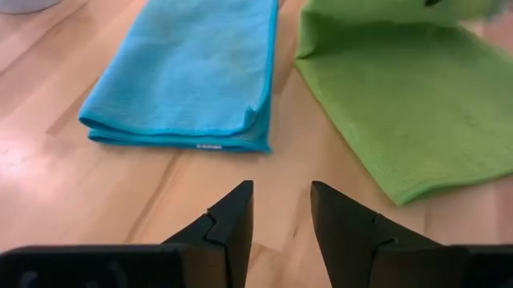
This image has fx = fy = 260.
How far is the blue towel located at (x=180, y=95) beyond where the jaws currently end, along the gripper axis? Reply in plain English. Roughly 5.2 in.
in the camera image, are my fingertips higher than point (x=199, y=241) Yes.
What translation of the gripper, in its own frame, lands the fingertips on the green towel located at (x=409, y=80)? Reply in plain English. In the end effector's own frame, reaching the green towel located at (x=409, y=80) takes a move of 5.3 in right, 1.2 in up and 6.2 in forward.
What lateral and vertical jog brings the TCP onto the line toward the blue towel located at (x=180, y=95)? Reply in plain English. Move 3.1 in left and 0.8 in up to align with the blue towel located at (x=180, y=95).
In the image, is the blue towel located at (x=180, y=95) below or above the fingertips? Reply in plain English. In the image, the blue towel located at (x=180, y=95) is above the fingertips.
